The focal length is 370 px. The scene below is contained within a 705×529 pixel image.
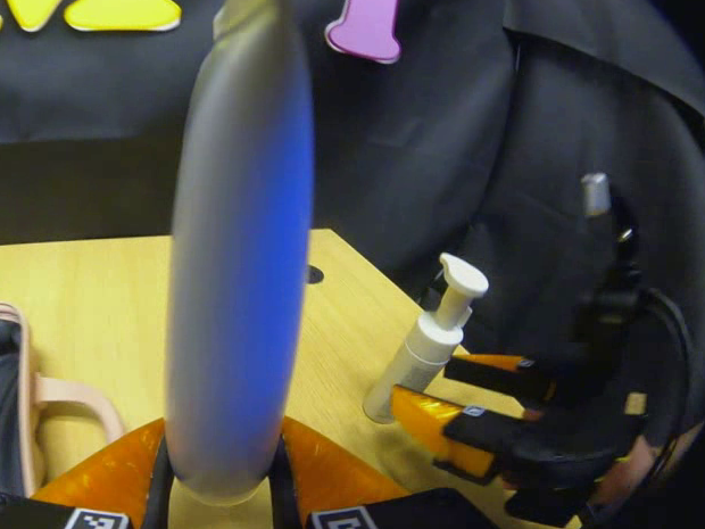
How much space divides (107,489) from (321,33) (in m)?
0.56

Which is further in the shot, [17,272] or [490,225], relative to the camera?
[490,225]

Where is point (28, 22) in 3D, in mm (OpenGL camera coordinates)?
(-316, 325, -185)

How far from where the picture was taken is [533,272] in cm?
73.9

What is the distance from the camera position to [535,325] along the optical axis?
30.70 inches

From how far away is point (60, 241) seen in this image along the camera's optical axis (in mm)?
373

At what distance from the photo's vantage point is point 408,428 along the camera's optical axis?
0.776ft

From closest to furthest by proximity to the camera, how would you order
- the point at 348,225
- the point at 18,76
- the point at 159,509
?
the point at 159,509
the point at 18,76
the point at 348,225

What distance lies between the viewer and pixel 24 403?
0.14 metres

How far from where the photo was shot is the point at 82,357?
24.9 centimetres

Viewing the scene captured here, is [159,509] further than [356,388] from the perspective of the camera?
No

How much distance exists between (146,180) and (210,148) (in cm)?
42.6

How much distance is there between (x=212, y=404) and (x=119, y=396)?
0.24 m

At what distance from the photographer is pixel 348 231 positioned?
2.154ft

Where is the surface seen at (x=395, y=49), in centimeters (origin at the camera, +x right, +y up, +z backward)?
(10.3, 38.3, -48.9)

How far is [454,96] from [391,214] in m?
0.29

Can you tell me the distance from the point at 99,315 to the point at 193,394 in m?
0.32

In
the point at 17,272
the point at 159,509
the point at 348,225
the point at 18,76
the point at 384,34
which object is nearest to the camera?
the point at 159,509

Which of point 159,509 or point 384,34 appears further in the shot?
point 384,34

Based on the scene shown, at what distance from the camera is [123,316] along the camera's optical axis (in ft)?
1.03

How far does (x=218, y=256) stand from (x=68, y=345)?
1.034ft

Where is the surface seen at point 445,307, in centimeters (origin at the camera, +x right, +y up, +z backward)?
(7.2, -3.6, -26.8)

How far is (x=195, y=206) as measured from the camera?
2.47 inches
